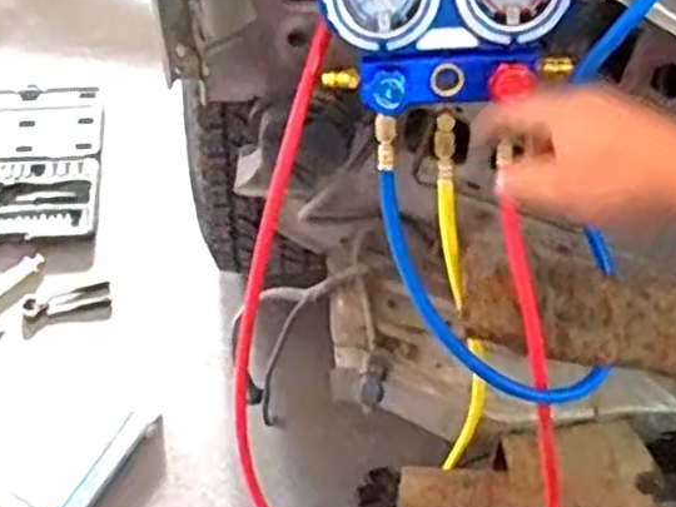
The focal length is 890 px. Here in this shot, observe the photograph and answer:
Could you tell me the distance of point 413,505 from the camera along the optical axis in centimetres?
96.2

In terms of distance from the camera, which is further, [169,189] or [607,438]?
[169,189]

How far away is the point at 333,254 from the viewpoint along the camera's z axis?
1033 millimetres

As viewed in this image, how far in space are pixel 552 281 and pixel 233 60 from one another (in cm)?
34.4

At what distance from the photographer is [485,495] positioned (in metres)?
0.925

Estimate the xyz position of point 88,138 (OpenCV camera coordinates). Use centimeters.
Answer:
(-51.2, -23.6, 179.5)

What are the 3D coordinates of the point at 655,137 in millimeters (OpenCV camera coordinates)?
(158, -58, 448)

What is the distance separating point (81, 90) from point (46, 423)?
2.464 ft

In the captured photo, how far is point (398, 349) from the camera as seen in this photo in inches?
38.22

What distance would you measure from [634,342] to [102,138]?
1337 mm

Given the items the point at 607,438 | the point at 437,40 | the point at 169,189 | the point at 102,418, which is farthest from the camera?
the point at 169,189

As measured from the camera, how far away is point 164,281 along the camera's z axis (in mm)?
1588

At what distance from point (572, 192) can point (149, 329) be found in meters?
1.181

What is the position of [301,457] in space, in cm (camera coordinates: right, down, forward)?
(-5.9, 32.1, 140.2)

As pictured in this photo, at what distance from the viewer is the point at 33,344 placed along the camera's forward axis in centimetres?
154.3

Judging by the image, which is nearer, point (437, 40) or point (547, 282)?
point (437, 40)

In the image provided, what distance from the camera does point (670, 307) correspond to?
69.7 centimetres

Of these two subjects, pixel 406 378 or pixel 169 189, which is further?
pixel 169 189

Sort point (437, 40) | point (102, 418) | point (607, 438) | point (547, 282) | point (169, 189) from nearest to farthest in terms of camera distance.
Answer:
point (437, 40) < point (547, 282) < point (607, 438) < point (102, 418) < point (169, 189)

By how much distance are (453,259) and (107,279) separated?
1.049 metres

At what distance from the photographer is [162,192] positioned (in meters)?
1.683

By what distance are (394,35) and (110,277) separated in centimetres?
112.0

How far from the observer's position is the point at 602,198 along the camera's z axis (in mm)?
463
